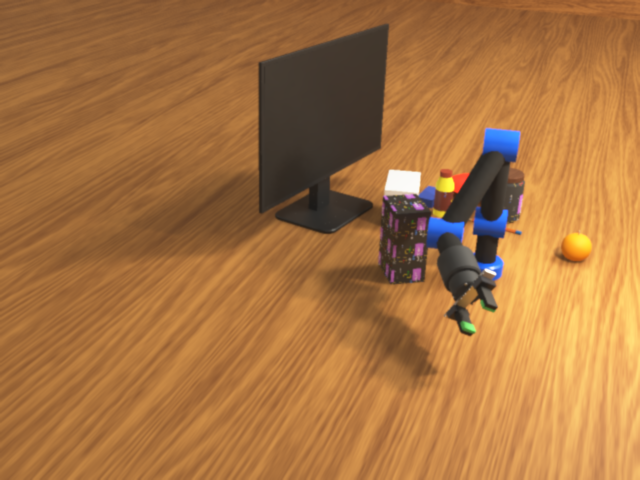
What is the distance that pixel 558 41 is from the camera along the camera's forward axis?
3.88 metres

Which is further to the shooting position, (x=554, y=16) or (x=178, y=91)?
(x=554, y=16)

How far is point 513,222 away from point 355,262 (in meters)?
0.46

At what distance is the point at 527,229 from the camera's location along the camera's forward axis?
1.90m

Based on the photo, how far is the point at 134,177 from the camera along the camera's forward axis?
6.967 ft

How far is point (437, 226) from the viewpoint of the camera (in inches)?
58.57

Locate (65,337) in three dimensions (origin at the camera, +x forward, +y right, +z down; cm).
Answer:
(142.5, -45.8, 17.5)

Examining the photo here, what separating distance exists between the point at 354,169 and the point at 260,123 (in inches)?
25.20

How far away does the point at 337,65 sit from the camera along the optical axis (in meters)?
1.82

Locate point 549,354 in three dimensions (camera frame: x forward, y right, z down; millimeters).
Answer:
(1422, 412, 205)

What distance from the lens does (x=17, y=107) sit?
2.65 metres

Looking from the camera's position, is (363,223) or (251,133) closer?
(363,223)

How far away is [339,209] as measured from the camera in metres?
1.95

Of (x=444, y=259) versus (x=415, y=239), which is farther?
(x=415, y=239)

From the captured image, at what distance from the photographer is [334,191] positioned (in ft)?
6.73

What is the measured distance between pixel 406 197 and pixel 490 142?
224mm

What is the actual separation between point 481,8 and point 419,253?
3.44m
